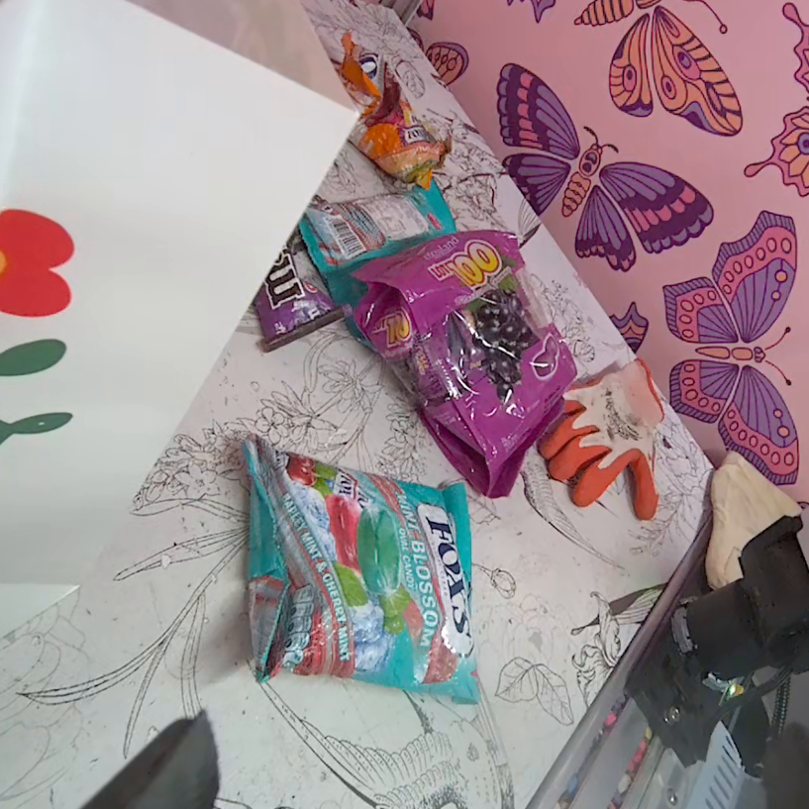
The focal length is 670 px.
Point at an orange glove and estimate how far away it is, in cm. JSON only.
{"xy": [600, 442], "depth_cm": 59.8}
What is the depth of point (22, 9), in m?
0.100
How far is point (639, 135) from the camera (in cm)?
80.4
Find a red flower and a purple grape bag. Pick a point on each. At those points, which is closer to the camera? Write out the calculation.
Red flower: pixel (0, 277), depth ≈ 13.7 cm
Purple grape bag: pixel (449, 314), depth ≈ 46.7 cm
Depths: 13.7 < 46.7
Closer to the camera: red flower
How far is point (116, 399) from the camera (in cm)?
19.1
